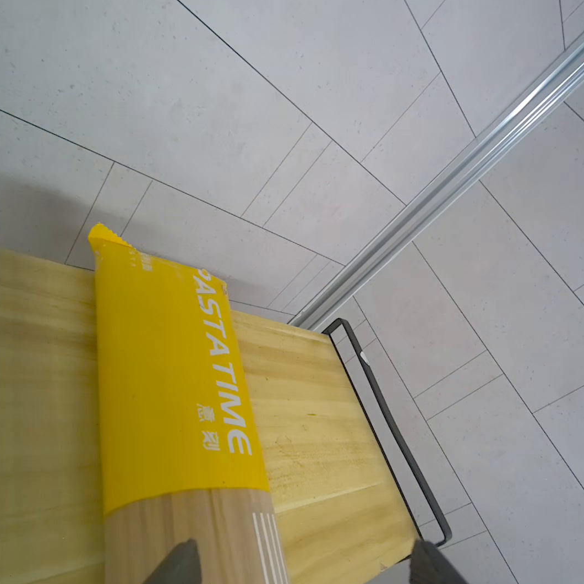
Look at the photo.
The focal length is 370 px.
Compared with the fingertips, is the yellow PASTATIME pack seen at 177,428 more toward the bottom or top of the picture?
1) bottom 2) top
2)
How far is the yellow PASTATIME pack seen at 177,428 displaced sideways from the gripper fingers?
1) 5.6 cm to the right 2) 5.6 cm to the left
2)
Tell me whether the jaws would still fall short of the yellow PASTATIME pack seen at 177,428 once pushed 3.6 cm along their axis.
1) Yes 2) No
1)
